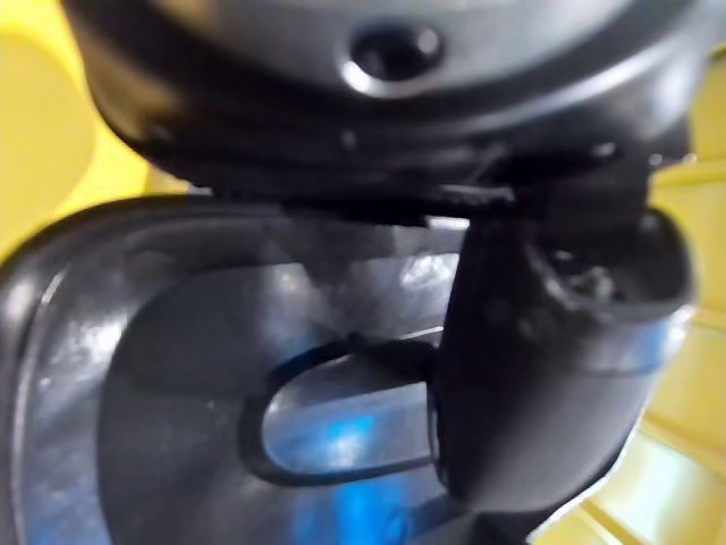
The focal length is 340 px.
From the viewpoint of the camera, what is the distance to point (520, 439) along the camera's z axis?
6.3cm

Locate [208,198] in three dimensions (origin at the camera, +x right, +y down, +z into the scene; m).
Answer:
(-0.029, -0.016, 0.058)

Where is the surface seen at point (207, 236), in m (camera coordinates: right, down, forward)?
(-0.031, -0.010, 0.060)

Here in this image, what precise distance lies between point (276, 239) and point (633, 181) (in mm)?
60

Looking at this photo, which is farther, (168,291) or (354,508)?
(354,508)

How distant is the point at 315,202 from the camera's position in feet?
0.210

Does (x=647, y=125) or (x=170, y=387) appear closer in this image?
(x=647, y=125)

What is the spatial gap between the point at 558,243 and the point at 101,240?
0.228ft

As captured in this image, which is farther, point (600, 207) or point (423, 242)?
point (423, 242)

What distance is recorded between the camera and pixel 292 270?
0.073 metres

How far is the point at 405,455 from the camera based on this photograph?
99 millimetres

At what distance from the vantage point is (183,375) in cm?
6.6

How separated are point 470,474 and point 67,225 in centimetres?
8.5

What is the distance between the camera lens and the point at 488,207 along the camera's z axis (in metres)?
0.057

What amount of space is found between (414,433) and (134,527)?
67mm

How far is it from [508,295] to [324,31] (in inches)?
1.70

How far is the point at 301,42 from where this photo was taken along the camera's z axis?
0.040 metres

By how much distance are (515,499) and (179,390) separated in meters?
0.073

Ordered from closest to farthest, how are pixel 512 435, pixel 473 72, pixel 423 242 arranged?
pixel 473 72 → pixel 512 435 → pixel 423 242

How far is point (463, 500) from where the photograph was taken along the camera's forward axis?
79mm

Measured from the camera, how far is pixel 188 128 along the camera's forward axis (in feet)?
0.163

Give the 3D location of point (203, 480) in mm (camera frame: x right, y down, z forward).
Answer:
(-38, 40, 73)

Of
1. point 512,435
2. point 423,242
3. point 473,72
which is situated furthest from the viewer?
point 423,242
